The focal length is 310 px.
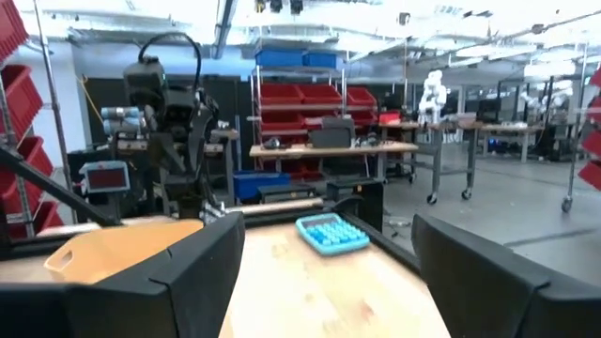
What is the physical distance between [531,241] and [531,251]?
215 mm

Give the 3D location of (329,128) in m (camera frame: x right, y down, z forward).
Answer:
(0.294, -0.449, 3.251)

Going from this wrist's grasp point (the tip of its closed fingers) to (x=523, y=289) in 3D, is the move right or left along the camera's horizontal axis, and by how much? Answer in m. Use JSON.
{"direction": "right", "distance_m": 0.034}

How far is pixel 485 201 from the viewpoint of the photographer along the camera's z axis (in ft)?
11.970

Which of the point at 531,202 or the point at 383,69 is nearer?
the point at 531,202

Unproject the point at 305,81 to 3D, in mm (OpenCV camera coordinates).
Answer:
(53, -1137, 3887)

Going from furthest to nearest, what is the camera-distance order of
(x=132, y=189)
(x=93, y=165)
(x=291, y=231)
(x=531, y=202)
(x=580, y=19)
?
(x=580, y=19)
(x=531, y=202)
(x=132, y=189)
(x=93, y=165)
(x=291, y=231)

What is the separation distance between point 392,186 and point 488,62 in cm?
303.1

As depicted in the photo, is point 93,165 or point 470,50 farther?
point 470,50

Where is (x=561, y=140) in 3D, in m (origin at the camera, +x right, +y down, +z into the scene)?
(4.469, -0.517, 5.190)

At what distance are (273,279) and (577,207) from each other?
413.0 centimetres

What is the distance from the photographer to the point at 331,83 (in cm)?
403.9

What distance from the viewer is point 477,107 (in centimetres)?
533.7

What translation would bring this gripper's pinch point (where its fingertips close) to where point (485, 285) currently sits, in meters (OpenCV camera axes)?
(0.033, 0.009, -0.038)

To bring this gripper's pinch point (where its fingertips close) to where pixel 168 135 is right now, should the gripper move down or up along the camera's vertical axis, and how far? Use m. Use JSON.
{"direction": "up", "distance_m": 0.074}

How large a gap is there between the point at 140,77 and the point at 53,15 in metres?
4.572

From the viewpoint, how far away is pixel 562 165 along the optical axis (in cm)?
525.3

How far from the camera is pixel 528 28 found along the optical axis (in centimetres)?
481.3

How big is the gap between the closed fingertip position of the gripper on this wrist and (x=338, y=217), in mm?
613

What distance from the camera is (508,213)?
319.4 cm

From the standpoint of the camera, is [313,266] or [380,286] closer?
[380,286]

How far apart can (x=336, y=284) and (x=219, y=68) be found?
4688 millimetres

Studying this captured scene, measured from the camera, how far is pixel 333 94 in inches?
147.18

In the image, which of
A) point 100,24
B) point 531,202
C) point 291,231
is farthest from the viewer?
point 100,24

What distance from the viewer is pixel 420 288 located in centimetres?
46.3

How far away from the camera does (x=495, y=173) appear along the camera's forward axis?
197.93 inches

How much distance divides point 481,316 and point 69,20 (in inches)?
201.05
